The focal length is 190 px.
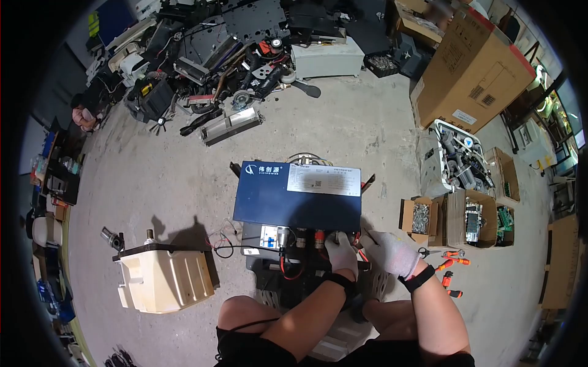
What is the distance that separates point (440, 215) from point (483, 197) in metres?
0.26

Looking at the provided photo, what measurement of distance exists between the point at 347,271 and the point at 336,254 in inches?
2.20

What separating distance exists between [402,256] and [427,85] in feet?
3.16

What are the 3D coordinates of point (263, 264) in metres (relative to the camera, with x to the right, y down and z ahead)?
(-0.159, 0.263, 0.670)

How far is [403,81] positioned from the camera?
1.02m

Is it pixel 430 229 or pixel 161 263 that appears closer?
pixel 161 263

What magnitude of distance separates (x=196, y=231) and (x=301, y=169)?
68.5cm

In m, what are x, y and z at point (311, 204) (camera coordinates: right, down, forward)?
(0.016, 0.022, 0.501)

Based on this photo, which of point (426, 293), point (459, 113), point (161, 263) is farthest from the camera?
point (459, 113)

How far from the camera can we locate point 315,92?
102.3 centimetres

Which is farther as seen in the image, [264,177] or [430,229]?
[430,229]

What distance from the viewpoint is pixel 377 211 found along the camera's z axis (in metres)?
0.85

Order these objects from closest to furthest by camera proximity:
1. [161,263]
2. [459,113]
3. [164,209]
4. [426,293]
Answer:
[426,293], [161,263], [459,113], [164,209]

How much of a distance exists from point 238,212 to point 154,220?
0.81m

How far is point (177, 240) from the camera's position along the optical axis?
0.81m

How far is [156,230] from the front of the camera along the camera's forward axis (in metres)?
0.84

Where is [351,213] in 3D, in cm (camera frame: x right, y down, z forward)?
(12.5, 4.9, 50.1)

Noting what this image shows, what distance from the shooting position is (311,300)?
35.2 cm

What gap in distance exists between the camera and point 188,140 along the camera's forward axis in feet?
3.22

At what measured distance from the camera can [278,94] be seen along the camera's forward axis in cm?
101.8

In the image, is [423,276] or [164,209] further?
[164,209]

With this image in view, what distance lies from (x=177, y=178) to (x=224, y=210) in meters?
0.40

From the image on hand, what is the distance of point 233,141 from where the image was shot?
946 mm
